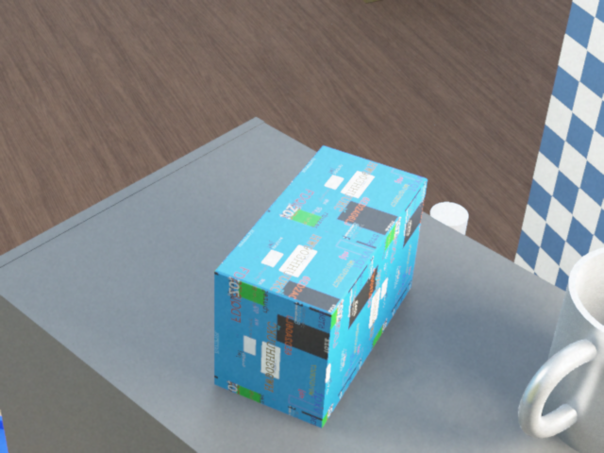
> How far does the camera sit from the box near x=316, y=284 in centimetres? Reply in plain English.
50.7 cm from the camera.
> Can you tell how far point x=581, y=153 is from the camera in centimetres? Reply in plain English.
120.4 cm, roughly.
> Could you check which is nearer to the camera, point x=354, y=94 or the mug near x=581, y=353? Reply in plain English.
The mug near x=581, y=353, I think.
